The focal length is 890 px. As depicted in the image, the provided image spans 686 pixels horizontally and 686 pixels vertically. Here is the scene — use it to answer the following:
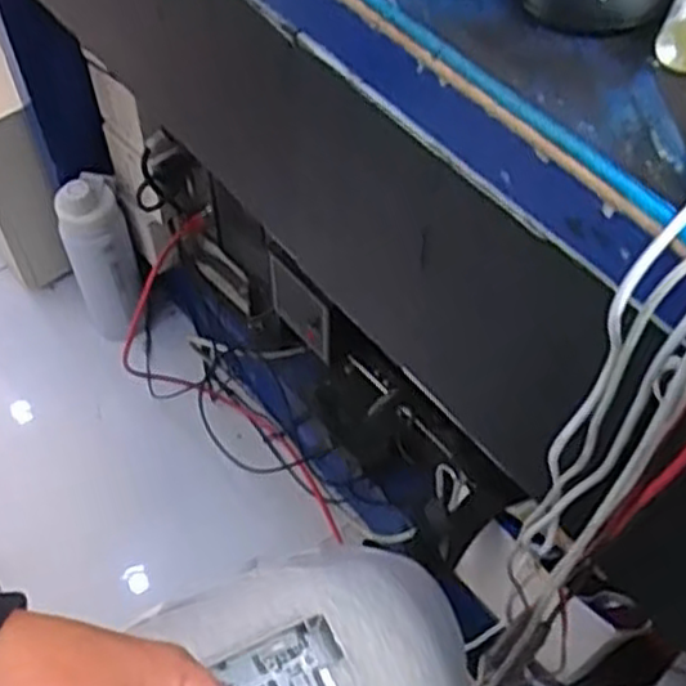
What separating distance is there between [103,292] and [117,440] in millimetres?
283

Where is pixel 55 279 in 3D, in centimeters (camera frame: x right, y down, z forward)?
(-42.2, -9.3, 128.2)

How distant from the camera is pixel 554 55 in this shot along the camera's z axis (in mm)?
352

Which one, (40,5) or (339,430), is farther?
(339,430)

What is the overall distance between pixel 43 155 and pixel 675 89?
922mm

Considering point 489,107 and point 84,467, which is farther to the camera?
point 84,467

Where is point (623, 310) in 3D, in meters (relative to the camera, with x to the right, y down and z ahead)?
(0.095, -0.011, 0.315)

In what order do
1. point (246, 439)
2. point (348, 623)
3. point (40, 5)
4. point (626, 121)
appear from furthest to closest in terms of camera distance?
point (246, 439)
point (40, 5)
point (348, 623)
point (626, 121)

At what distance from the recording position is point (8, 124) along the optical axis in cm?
105.1

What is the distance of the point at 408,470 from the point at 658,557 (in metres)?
0.555

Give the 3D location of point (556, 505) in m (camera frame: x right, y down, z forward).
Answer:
(0.100, 0.077, 0.437)

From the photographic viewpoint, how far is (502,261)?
66.3 centimetres

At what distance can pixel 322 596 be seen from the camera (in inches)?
16.73

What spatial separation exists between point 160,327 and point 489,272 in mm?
670

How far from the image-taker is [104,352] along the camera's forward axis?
125.8cm

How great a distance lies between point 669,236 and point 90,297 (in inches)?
38.80

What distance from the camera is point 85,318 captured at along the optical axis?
47.65 inches

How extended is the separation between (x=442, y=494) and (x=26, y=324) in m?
0.725

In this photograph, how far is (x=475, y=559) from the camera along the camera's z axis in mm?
791

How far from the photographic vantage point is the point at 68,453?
1380 mm

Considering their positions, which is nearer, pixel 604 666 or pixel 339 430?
pixel 604 666

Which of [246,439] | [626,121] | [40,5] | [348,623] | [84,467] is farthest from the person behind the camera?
[84,467]

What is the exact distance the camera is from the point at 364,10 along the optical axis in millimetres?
375
